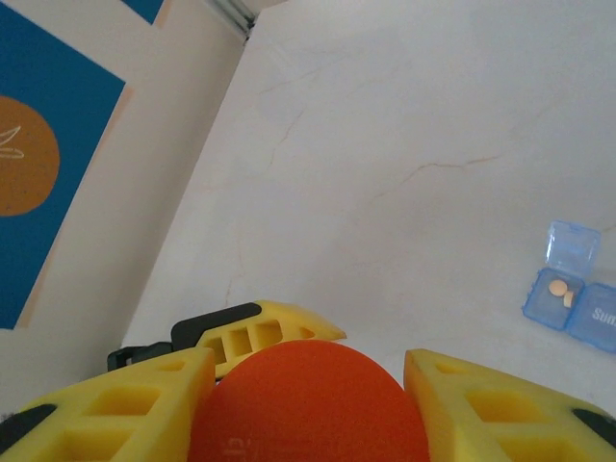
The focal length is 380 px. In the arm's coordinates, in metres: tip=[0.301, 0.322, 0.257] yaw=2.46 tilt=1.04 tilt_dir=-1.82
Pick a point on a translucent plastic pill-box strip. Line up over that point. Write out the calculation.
Translucent plastic pill-box strip: at (574, 245)
Going straight down, the gripper lands at: (311, 366)
Offset right in the image ≈ 0.067 m
Offset up in the image ≈ 0.098 m
Image right, in the arm's axes = (cos(yaw), sin(yaw)) = (cos(2.46), sin(2.46)) = (-0.777, 0.630)
Image up, in the arm's axes = (-sin(yaw), cos(yaw)) = (-0.630, -0.777)
Move = offset right * image right + offset up * image up = 0.067 * (-0.777, 0.630) + 0.098 * (-0.630, -0.777) = (-0.114, -0.034) m
New position = tip + move = (0.301, 0.322) + (-0.114, -0.034) = (0.187, 0.288) m
Length of the move = sqrt((-0.114)^2 + (-0.034)^2) = 0.119 m
Lined up already (within 0.02 m)? 0.119 >= 0.02, so no
